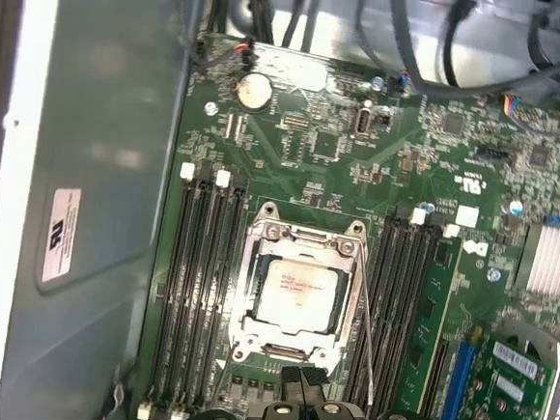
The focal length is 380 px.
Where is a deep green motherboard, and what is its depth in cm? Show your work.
Position in the image: (313, 166)
Endpoints: (159, 239), (540, 239)
Span in the image = 540 − 159 = 381 px
Actual span ≈ 23.6 cm
Depth = focal length × actual span / span in the image = 380 × 23.6 / 381 = 23.5 cm
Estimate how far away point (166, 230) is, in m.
0.24
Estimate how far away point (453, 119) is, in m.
0.23
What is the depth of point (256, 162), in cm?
23.5
